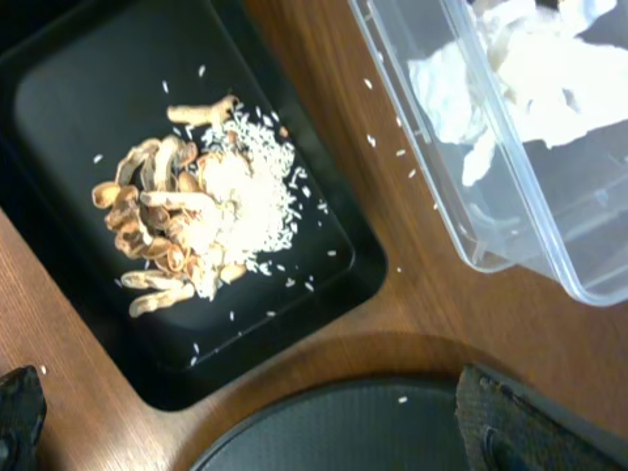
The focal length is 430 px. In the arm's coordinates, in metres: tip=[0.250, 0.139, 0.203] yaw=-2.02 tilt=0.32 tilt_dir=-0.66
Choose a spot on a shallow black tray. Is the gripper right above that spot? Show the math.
Shallow black tray: at (41, 73)
Going straight down, the gripper lands at: (232, 243)
Error right in the picture ~ -0.130 m
Error up in the picture ~ 0.115 m
Picture right, in the arm's axes = (cos(yaw), sin(yaw)) = (cos(-2.02), sin(-2.02)) = (-0.434, -0.901)
Picture up, in the arm's axes = (-sin(yaw), cos(yaw)) = (0.901, -0.434)
Move = error right * picture right + error up * picture up = -0.130 * (-0.434, -0.901) + 0.115 * (0.901, -0.434) = (0.160, 0.067) m
Target = tip + move = (0.250, 0.139) + (0.160, 0.067) = (0.410, 0.206) m
Distance to move = sqrt(0.160**2 + 0.067**2) = 0.173 m
Lined up (within 0.02 m)? 0.173 >= 0.02, so no
